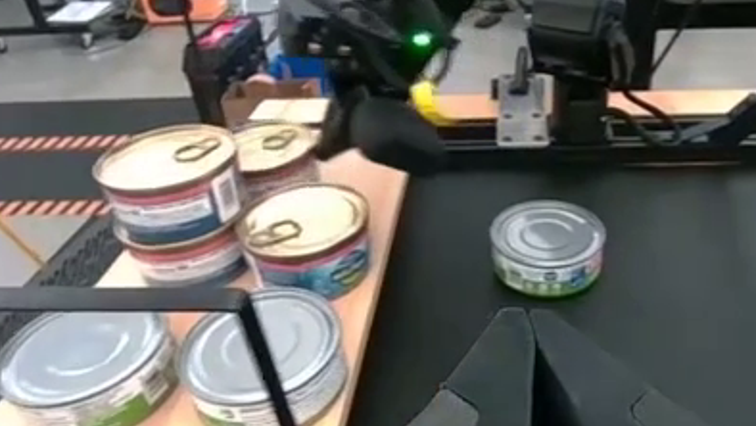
Quick one: depth of the tin at x=165, y=175? (Unit: millimetres) Leave out the unit.
378
Before I do anything, I need to know how wide the tin at x=165, y=175 is. (Unit: millimetres) Leave out the unit.
76
